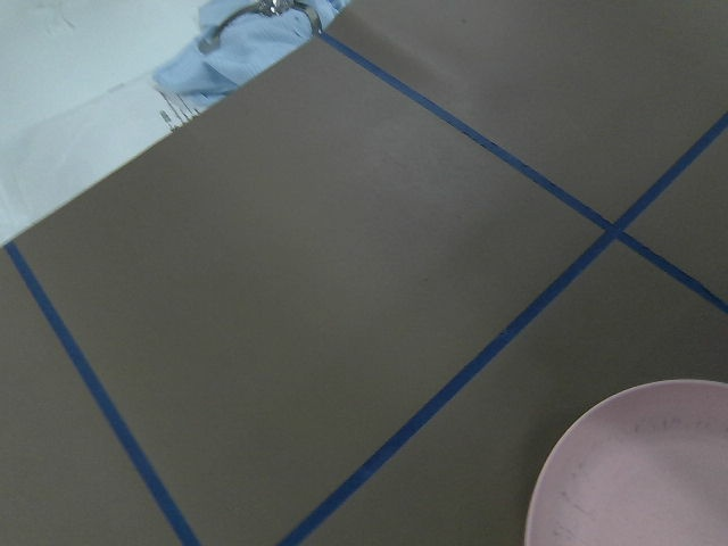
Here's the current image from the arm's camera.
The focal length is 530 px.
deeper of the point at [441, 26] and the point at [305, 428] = The point at [441, 26]
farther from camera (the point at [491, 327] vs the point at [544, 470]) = The point at [491, 327]
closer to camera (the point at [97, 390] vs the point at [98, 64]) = The point at [97, 390]
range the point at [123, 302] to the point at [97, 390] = 0.08 meters
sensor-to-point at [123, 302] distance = 0.47 meters
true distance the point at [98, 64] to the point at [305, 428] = 0.66 meters
